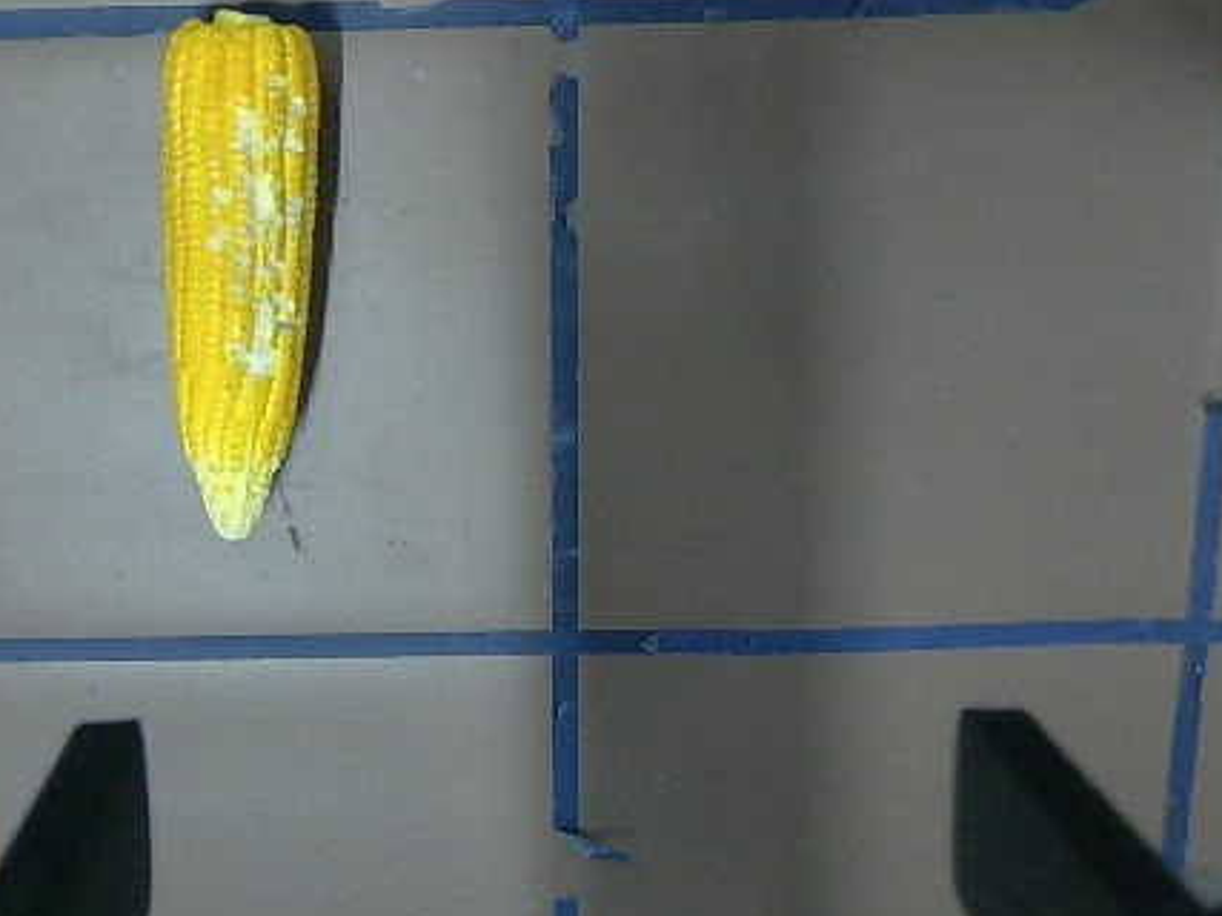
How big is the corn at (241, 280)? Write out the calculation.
Real size ≈ 18.1 cm
Edges: (241, 15), (241, 536)
Apparent size = 536 − 15 = 521 px
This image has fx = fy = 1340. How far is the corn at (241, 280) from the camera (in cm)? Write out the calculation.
Distance from the camera = focal length × real size / apparent size = 1340 × 18.1 / 521 = 46.6 cm
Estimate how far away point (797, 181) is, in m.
0.475
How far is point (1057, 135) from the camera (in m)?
0.470
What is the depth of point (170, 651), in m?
0.521
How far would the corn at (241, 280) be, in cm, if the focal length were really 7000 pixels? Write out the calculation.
Distance from the camera = focal length × real size / apparent size = 7000 × 18.1 / 521 = 243.2 cm
